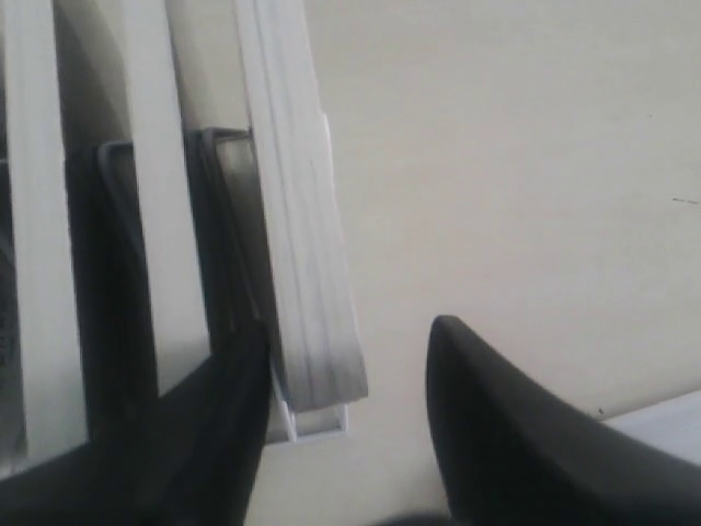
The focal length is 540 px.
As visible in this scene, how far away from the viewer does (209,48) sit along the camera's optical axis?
37.1 cm

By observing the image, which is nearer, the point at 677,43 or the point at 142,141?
the point at 142,141

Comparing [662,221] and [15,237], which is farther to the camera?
[662,221]

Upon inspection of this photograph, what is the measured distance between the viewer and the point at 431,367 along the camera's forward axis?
0.383 ft

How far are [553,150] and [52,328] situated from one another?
0.315m

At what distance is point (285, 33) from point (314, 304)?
0.211ft

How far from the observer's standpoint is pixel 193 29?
376mm

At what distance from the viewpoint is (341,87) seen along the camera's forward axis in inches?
14.23

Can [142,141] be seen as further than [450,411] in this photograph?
Yes

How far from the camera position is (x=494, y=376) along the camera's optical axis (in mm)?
90

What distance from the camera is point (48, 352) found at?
11.1 cm

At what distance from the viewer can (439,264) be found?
328 mm

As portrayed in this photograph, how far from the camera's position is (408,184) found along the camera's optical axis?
34.2 centimetres

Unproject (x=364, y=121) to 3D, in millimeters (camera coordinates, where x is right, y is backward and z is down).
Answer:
(10, -354, -77)

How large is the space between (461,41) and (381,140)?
93 millimetres

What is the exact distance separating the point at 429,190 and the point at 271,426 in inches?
6.71

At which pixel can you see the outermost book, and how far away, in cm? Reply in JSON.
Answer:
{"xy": [301, 264], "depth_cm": 11.1}

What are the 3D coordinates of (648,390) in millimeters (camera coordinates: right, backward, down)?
(170, -308, 86)
